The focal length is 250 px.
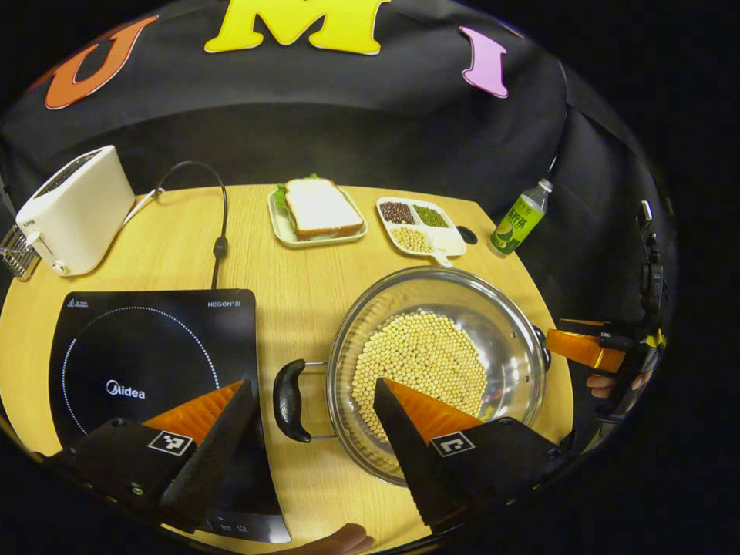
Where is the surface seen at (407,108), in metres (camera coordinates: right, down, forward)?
(0.117, -0.458, 0.459)

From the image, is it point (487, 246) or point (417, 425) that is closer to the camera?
point (417, 425)

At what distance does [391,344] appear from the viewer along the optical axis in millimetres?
294

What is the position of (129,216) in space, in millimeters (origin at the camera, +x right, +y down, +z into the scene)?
(-428, -137, 275)

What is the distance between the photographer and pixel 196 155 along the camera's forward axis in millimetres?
379

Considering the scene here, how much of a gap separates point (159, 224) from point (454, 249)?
53.2 centimetres

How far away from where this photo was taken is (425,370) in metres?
0.282

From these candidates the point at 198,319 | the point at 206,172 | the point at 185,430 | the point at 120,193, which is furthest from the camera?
the point at 206,172

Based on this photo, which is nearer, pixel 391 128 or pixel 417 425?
pixel 417 425

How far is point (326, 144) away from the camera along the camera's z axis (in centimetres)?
49.0

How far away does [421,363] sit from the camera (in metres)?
0.286

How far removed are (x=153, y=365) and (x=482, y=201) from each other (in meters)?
0.980

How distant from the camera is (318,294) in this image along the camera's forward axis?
0.314 metres

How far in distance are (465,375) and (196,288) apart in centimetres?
37.8

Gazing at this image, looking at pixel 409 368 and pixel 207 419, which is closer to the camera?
pixel 207 419

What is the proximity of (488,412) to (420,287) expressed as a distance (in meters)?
0.221

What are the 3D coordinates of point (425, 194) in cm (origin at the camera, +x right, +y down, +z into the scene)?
(14.4, -23.0, 57.2)

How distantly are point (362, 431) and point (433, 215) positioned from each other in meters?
0.452

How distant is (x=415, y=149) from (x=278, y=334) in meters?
0.611

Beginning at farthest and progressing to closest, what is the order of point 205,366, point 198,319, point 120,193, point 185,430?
point 120,193 > point 198,319 > point 205,366 > point 185,430

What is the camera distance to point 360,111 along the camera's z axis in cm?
43.9

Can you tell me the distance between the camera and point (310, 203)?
1.203ft

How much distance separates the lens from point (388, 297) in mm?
275
